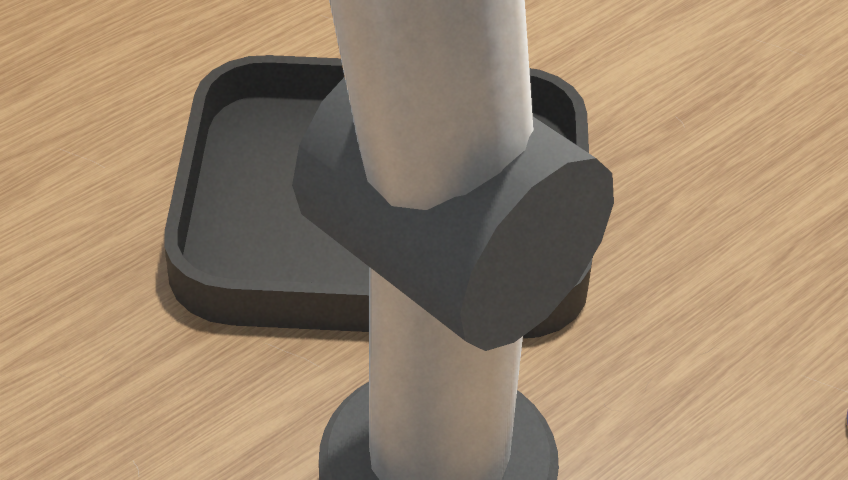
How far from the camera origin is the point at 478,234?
0.522 m

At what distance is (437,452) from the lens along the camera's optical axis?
0.634m

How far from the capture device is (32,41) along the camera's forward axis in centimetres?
92.3

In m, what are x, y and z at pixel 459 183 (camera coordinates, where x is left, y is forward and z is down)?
(-0.012, 0.522, -0.018)

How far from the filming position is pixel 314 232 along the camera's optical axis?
816 millimetres

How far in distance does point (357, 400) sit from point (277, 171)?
18.9cm

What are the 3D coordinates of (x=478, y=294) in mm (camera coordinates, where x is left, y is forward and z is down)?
(-18, 535, 18)

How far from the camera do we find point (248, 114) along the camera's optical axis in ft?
2.884

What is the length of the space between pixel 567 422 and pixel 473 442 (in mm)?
115

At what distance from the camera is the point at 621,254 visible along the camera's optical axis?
815 mm

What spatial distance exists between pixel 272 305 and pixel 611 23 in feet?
1.005

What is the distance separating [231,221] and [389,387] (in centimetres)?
22.9

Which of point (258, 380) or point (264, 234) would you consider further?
point (264, 234)

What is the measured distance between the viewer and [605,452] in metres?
0.727

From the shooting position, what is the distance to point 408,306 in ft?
1.898

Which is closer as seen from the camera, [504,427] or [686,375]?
[504,427]

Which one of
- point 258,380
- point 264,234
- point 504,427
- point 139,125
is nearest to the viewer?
point 504,427

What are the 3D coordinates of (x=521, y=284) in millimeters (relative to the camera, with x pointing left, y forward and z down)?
(-34, 554, 15)

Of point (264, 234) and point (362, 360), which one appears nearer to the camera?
point (362, 360)

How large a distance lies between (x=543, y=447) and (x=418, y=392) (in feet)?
0.319

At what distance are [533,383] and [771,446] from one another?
113 mm

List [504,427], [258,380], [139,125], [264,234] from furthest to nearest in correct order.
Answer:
[139,125] > [264,234] > [258,380] > [504,427]

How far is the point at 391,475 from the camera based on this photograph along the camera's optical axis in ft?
2.155
